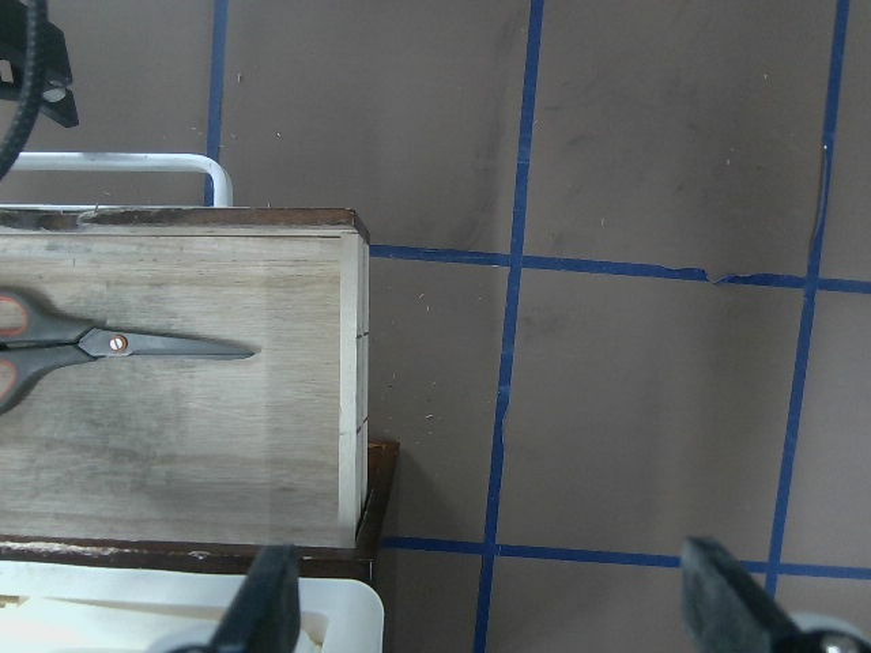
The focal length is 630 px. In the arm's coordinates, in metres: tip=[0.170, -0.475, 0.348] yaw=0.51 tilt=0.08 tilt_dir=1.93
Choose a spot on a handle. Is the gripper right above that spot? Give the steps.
Handle: at (25, 366)
Spot straight below the gripper: (452, 389)
Offset right in the image ≈ -0.226 m
Offset up in the image ≈ 0.040 m
Image right, in the arm's axes = (cos(yaw), sin(yaw)) = (cos(0.51), sin(0.51)) = (0.873, 0.488)
Image up, in the arm's axes = (-sin(yaw), cos(yaw)) = (-0.488, 0.873)
Move = offset right * image right + offset up * image up = -0.226 * (0.873, 0.488) + 0.040 * (-0.488, 0.873) = (-0.217, -0.075) m
Goal = tip + move = (0.170, -0.475) + (-0.217, -0.075) = (-0.047, -0.550) m
Distance to move = sqrt((-0.217)^2 + (-0.075)^2) = 0.230 m
Lined up (within 0.02 m)? 0.230 >= 0.02, so no
